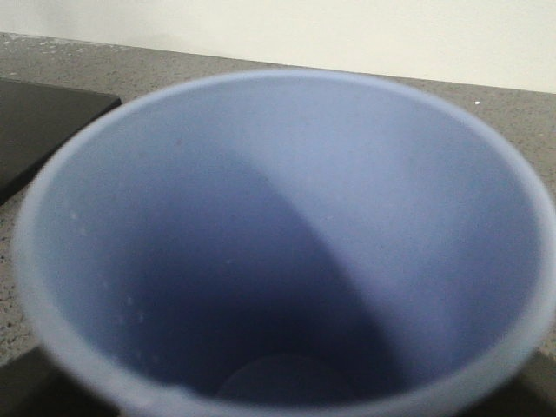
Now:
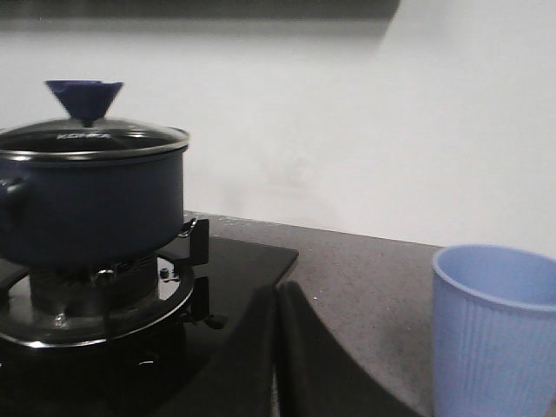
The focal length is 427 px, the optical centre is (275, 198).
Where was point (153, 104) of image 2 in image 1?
out of view
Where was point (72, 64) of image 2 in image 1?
out of view
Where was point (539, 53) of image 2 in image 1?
out of view
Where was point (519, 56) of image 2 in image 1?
out of view
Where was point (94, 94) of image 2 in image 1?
out of view
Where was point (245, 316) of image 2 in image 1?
on the gripper
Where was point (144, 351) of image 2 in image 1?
out of view
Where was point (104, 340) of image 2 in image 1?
out of view
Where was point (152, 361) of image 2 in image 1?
out of view
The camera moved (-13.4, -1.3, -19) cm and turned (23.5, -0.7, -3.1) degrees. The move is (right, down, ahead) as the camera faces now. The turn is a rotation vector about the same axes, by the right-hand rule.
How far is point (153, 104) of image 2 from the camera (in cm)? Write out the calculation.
Match in image 1: out of view, so can't triangulate
Depth ≈ 62.0 cm
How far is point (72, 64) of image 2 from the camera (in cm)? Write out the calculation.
Match in image 1: out of view, so can't triangulate
Depth ≈ 63.8 cm
